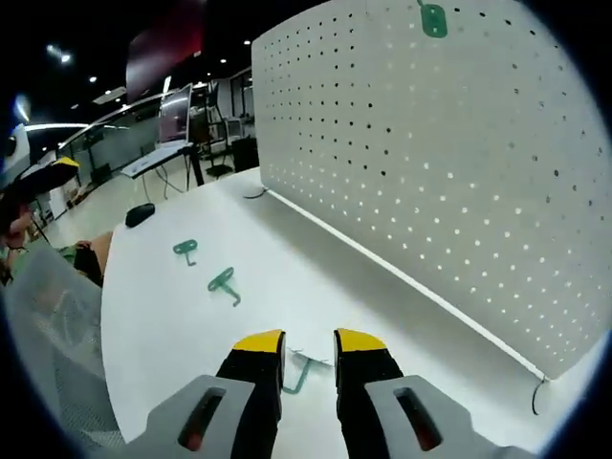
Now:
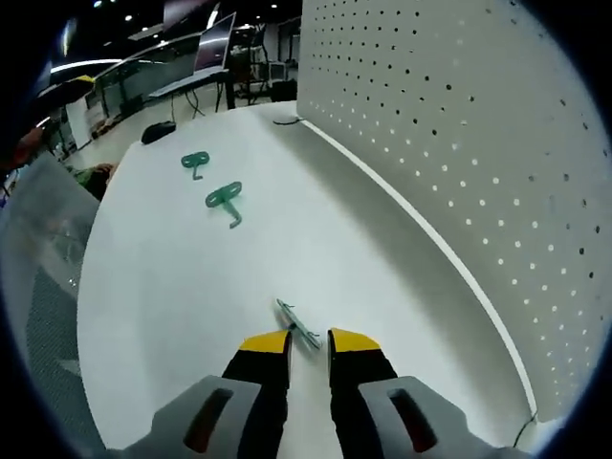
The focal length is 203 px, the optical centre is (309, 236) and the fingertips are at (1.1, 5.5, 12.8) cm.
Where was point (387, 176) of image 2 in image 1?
[362, 241]
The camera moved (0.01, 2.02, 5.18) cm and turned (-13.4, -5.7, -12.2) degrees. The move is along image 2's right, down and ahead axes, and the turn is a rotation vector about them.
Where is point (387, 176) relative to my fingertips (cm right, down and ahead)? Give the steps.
In image 1: (362, 241)
Lens distortion: too large to triangulate
Estimated depth ≈ 23.4 cm
Right of the camera ≈ 9.9 cm
Down from the camera ≈ -7.6 cm
Offset = (right, down, depth) - fingertips = (9.9, -7.6, 23.4) - (1.1, 5.5, 12.8) = (8.8, -13.1, 10.6) cm
Would the fingertips close on that exact spot? no
